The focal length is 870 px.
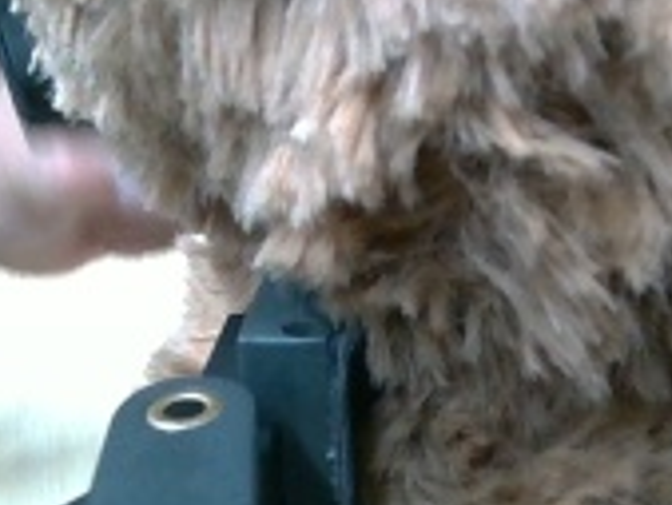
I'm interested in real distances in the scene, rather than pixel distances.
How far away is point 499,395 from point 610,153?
0.080 feet

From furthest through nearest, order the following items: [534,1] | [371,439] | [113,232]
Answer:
[113,232], [371,439], [534,1]

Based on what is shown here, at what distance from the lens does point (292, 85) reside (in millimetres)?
67

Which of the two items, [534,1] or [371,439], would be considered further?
[371,439]

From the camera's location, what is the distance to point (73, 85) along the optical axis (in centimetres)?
7.9

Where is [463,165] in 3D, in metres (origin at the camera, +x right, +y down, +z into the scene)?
(0.010, -0.007, 0.066)

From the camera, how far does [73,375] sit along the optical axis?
426 millimetres

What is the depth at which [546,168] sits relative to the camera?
6.4 cm

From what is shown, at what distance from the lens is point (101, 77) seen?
0.251 ft

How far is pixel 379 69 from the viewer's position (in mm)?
63

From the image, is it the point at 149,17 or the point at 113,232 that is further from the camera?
the point at 113,232

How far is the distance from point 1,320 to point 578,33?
45.7 cm

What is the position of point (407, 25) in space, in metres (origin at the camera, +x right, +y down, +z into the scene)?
(0.005, -0.016, 0.061)

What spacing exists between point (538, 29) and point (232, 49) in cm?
2.4

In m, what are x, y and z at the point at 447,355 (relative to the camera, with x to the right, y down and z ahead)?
(0.010, 0.009, 0.075)

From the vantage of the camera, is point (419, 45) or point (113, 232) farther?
point (113, 232)

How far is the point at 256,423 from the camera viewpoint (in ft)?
0.235

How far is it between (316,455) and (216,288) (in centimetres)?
2.5

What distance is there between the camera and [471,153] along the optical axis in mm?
65

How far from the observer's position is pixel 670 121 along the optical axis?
0.200 ft

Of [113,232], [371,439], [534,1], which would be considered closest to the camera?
[534,1]

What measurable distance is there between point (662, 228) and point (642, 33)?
1.5cm
